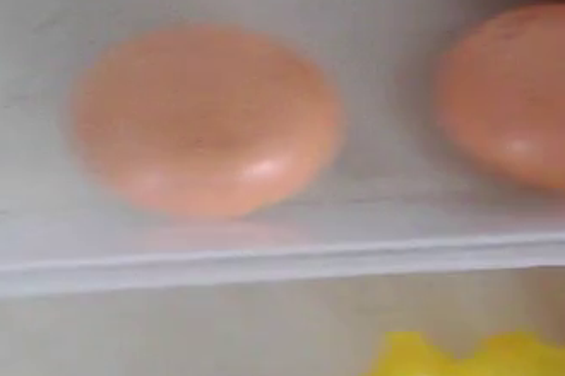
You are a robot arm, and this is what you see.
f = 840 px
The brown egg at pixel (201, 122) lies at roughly 17.2cm from the camera.
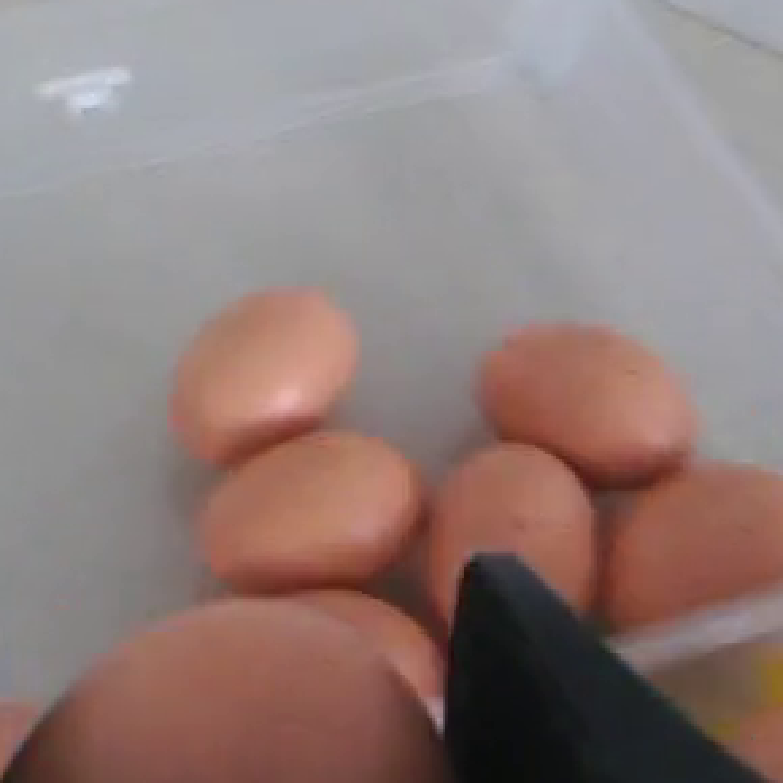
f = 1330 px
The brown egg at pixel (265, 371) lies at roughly 35.1cm from the camera.
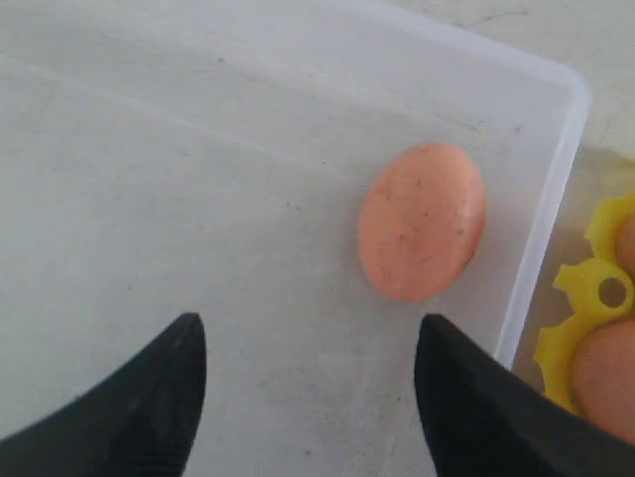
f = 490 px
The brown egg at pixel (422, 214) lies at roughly 16.3cm from the camera.
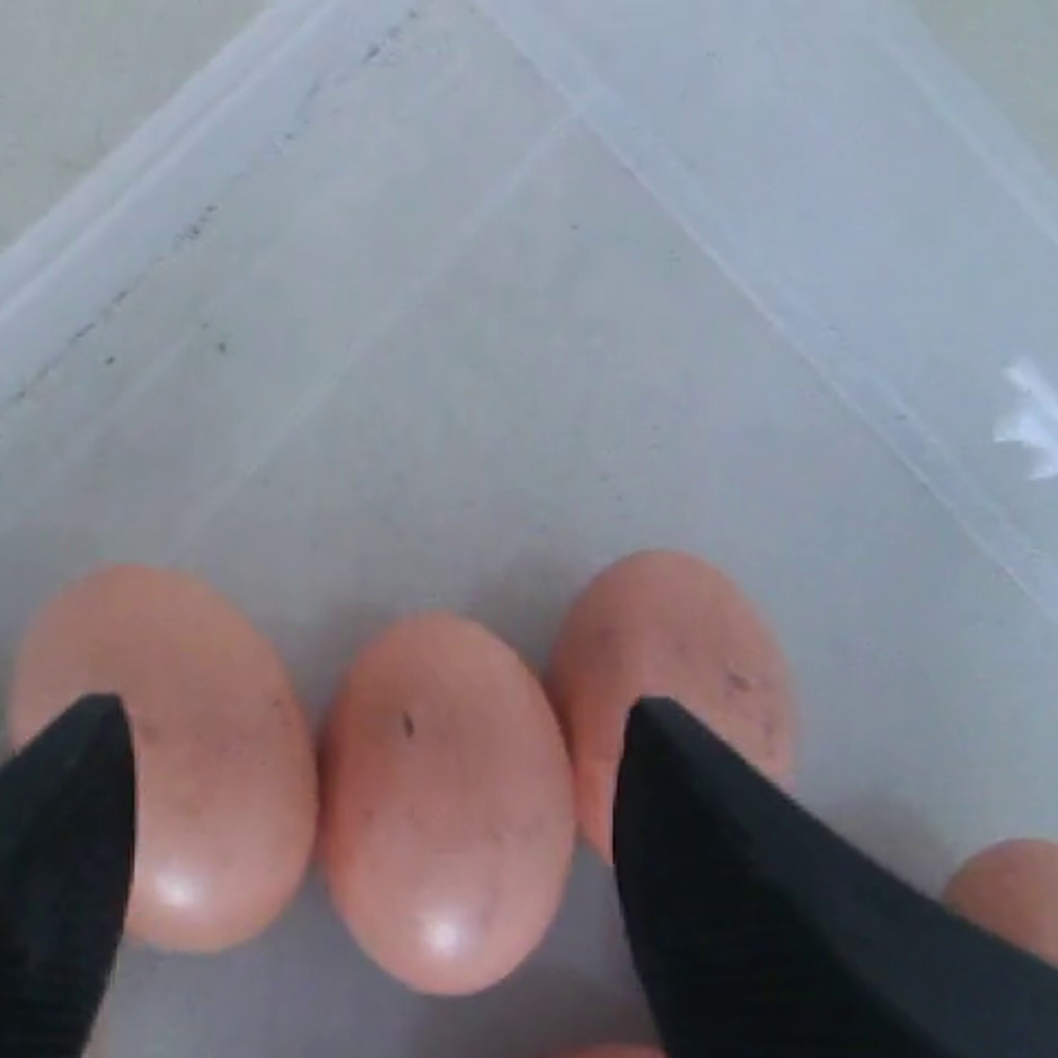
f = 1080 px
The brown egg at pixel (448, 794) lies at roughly 16.3cm from the camera.
